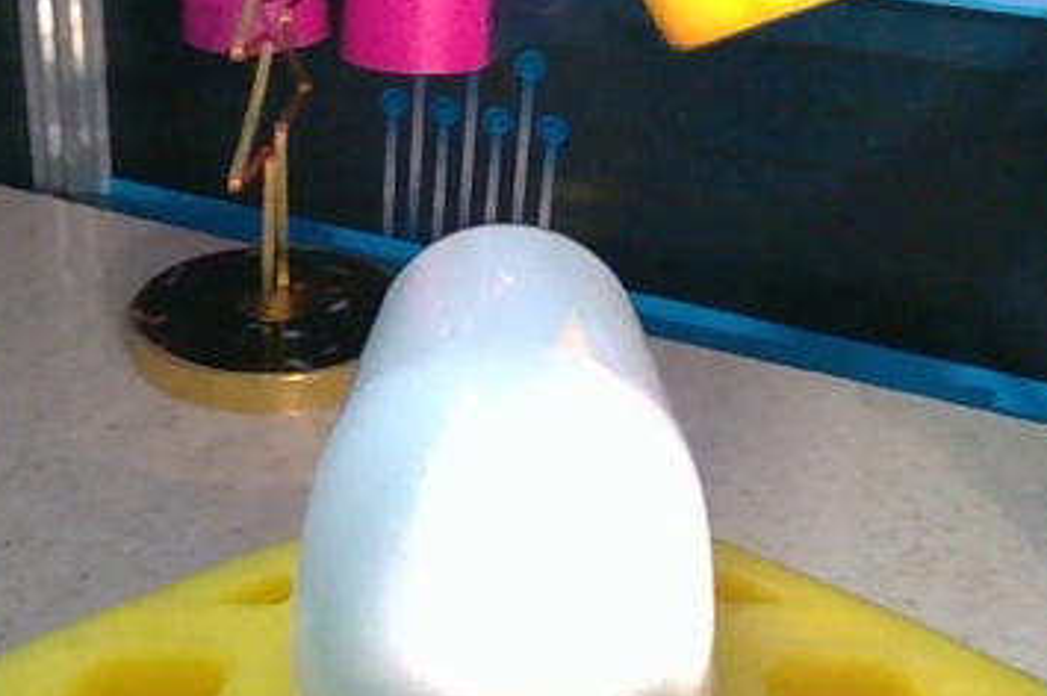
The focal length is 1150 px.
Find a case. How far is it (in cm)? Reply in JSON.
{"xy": [502, 511], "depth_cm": 5.2}
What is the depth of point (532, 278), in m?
0.08
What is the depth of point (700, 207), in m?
0.70
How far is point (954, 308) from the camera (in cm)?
65.8
